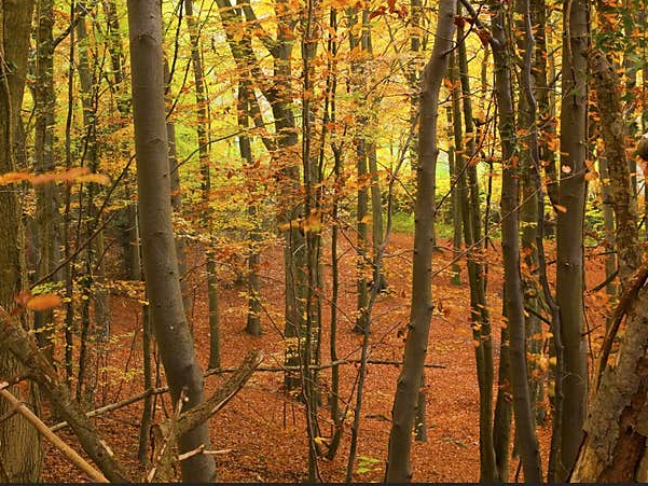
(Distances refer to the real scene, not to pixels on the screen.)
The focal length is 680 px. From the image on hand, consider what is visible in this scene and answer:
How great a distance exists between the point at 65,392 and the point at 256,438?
9037 millimetres

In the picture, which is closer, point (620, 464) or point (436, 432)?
point (620, 464)

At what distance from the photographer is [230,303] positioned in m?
19.4

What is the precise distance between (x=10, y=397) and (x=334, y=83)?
671cm

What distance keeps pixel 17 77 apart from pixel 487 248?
4481mm

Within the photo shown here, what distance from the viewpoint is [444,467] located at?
984cm

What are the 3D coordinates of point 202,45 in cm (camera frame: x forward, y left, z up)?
(1042, 191, 309)

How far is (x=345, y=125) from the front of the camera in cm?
768

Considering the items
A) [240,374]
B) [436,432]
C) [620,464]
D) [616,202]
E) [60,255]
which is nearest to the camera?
[240,374]

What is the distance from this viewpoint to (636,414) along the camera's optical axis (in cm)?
206

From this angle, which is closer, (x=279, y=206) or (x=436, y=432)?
(x=279, y=206)

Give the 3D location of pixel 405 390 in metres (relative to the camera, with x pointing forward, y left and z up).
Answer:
(3.36, -0.39, -0.70)

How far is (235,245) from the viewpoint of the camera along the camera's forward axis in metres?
10.6

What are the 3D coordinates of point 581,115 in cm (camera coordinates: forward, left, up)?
(415, -152, 76)

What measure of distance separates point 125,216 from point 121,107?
903 centimetres

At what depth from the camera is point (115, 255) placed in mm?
19237

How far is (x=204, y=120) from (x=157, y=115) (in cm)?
835

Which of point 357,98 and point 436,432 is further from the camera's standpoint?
point 436,432

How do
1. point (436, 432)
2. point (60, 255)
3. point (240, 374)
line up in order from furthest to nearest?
point (60, 255) > point (436, 432) > point (240, 374)

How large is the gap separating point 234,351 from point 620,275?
13.0 m

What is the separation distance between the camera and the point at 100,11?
8.19m

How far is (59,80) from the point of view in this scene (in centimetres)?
1312

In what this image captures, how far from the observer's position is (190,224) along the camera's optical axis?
943cm
